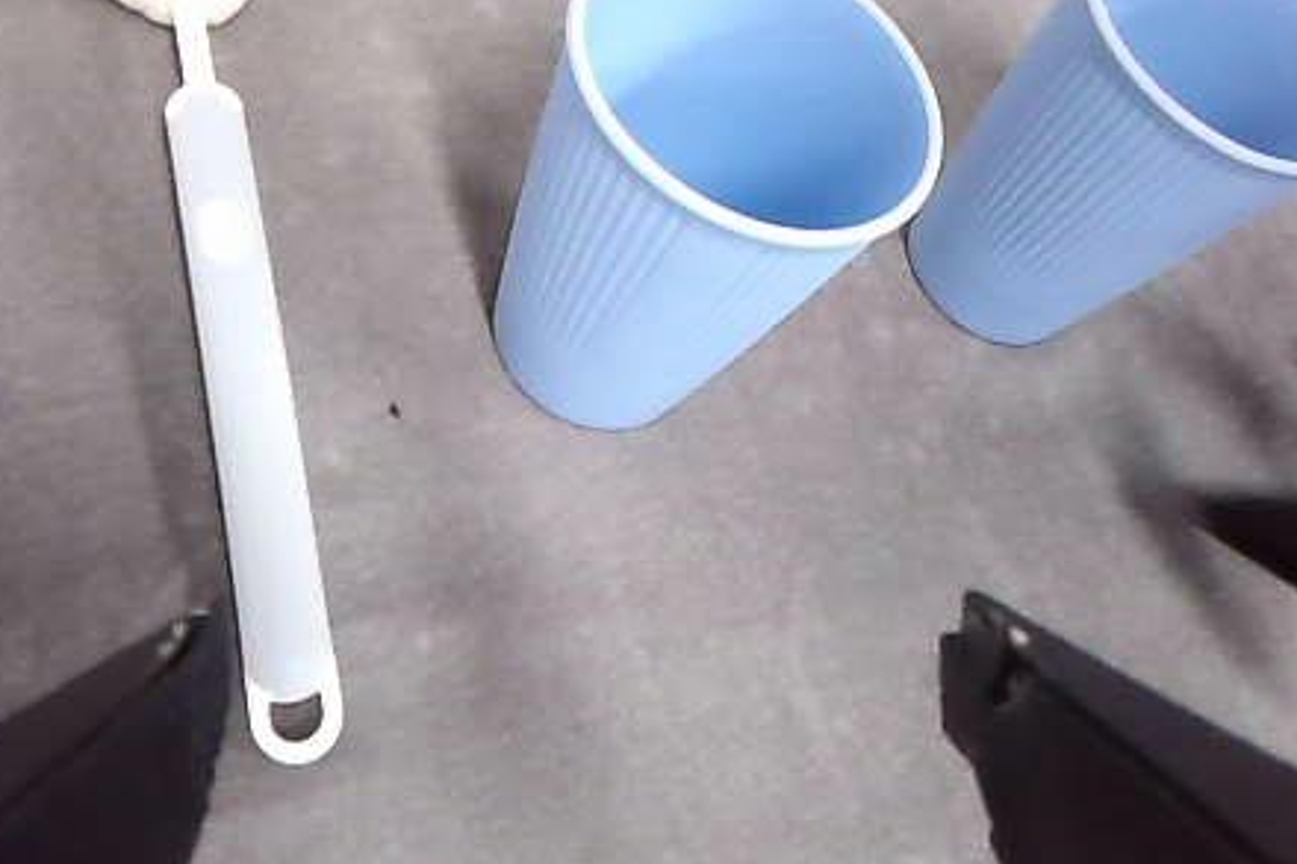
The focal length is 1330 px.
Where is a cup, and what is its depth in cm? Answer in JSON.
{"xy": [741, 122], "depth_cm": 32.5}
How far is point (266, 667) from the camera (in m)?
0.282
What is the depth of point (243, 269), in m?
0.311
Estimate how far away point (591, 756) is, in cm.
30.3
